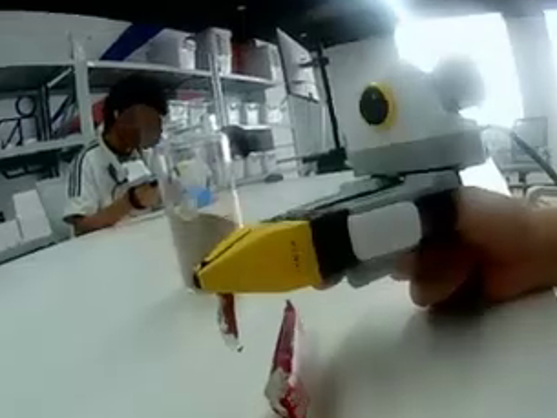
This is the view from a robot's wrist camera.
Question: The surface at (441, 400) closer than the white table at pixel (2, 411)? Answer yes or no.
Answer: Yes

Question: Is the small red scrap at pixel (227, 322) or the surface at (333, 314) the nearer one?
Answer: The small red scrap at pixel (227, 322)

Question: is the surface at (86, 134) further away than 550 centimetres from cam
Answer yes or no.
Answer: No

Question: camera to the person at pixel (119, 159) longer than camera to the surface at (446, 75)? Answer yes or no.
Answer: Yes

